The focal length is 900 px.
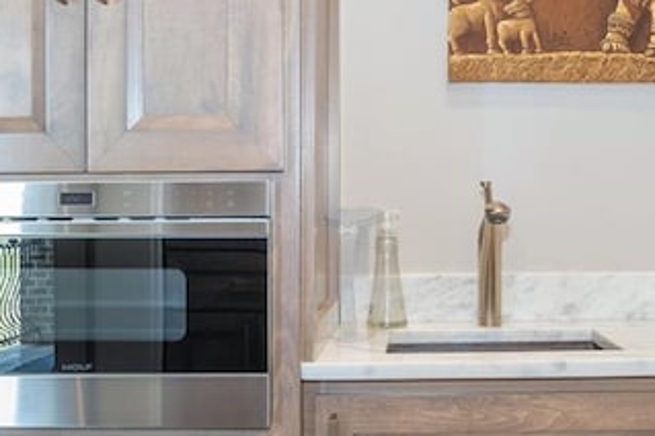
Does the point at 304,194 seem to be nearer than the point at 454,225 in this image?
Yes

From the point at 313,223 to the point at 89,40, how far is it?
45 cm

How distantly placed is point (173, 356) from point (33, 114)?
1.44 feet

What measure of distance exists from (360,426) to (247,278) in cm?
29

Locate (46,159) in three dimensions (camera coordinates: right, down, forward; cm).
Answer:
(-43, -9, 147)

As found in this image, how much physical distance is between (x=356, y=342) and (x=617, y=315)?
0.62 meters

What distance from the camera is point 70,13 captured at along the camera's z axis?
1462 millimetres

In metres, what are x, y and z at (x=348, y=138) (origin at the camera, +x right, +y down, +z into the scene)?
(0.05, -0.17, 1.95)

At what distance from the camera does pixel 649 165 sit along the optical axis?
190 cm

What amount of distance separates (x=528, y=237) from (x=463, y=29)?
1.55 feet

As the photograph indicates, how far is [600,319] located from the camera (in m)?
1.89

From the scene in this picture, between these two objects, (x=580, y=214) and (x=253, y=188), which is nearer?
(x=253, y=188)

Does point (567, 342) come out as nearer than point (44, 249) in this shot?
No

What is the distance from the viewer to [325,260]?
5.61 feet

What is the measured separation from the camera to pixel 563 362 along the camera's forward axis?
138cm

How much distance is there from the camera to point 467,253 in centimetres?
194

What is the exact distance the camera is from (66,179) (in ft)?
4.81

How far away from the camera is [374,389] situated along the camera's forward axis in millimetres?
1417

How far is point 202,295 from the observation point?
1434 millimetres

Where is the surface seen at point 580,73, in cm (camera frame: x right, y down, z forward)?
(54, -31, 188)

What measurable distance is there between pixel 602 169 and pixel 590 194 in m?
0.06
